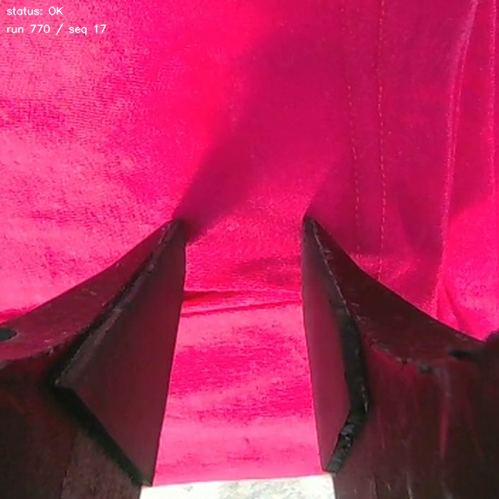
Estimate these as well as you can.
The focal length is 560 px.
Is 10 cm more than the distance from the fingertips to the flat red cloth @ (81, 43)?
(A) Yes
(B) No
A
